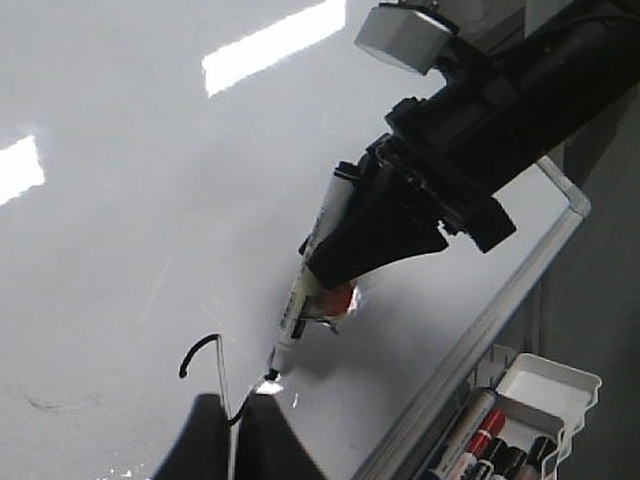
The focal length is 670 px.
Is the stroke at (191, 356) on the gripper's right or left side? Format: JSON
=> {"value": "left"}
How far away along the pointing direction is the stroke at (191, 356) from the gripper fingertips? (Unit: m) Round it. Format: JSON
=> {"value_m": 0.24}
